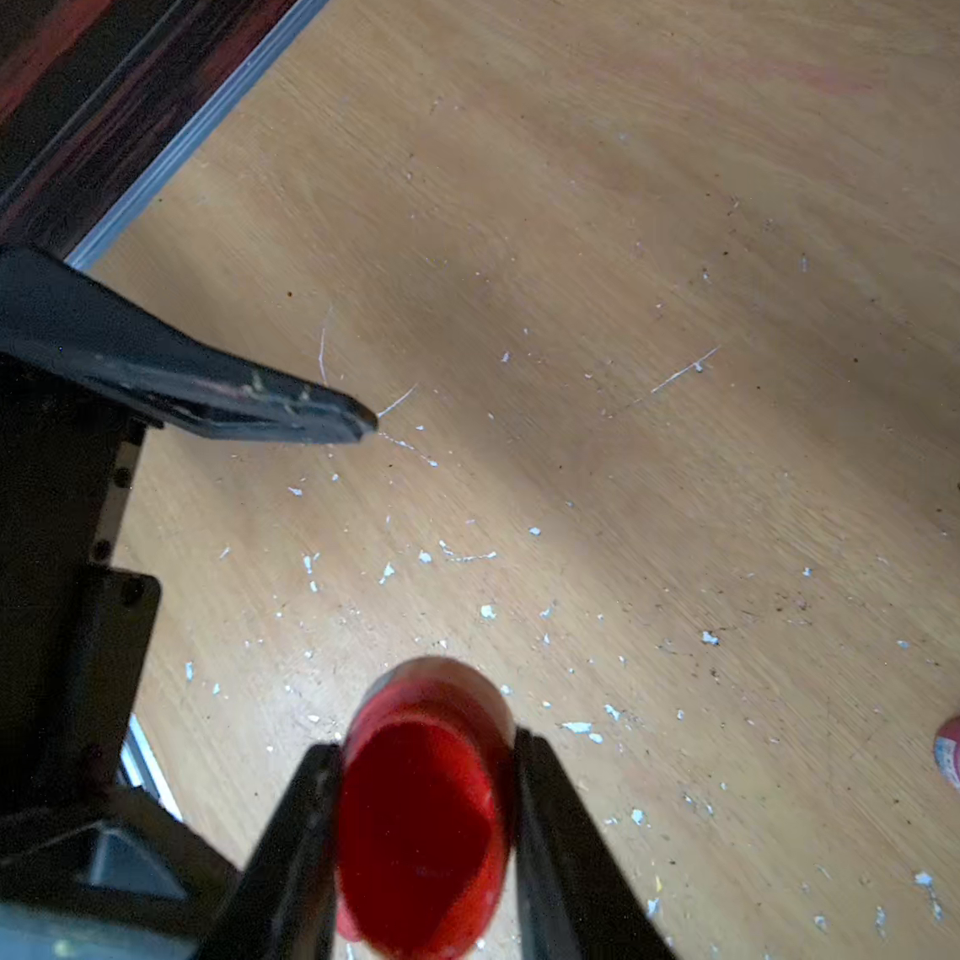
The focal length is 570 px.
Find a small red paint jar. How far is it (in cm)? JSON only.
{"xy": [425, 796], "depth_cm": 8.2}
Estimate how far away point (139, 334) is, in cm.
12.1
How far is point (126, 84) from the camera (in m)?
0.551
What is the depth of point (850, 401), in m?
0.295
